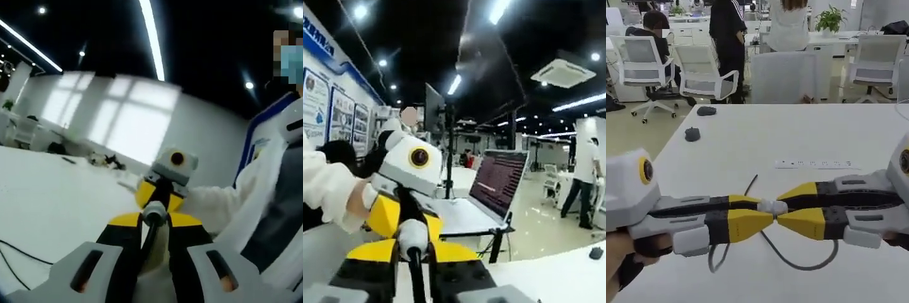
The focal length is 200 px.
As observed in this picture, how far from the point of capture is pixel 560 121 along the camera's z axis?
5.495m

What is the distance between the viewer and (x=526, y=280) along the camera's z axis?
0.501 m

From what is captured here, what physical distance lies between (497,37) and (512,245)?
98.16 inches

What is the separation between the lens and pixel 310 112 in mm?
1826

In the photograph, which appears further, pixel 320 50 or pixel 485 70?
pixel 320 50

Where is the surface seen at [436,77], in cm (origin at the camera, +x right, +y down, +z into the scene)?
(-34.3, -160.3, 406.6)

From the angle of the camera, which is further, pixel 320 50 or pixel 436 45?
pixel 436 45

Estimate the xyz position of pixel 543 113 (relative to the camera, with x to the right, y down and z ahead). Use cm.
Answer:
(251.0, -102.6, 510.7)

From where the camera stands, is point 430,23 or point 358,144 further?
point 358,144

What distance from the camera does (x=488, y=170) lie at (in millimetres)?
826

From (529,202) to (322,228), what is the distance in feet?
15.934

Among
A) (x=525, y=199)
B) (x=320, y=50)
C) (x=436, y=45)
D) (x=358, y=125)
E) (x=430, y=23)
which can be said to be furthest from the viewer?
(x=525, y=199)

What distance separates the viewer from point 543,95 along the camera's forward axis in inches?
183.18

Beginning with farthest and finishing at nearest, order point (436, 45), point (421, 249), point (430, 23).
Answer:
1. point (436, 45)
2. point (430, 23)
3. point (421, 249)

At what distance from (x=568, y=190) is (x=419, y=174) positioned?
4.234 metres

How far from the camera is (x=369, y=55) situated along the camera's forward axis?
2.957 m

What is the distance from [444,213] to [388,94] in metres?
4.724

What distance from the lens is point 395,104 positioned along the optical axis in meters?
4.835

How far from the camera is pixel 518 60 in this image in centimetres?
315.9

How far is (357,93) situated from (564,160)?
589.2 cm

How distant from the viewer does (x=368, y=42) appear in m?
2.592

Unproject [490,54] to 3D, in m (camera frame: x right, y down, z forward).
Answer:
(0.118, -0.288, 0.543)

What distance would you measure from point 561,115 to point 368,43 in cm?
535.4
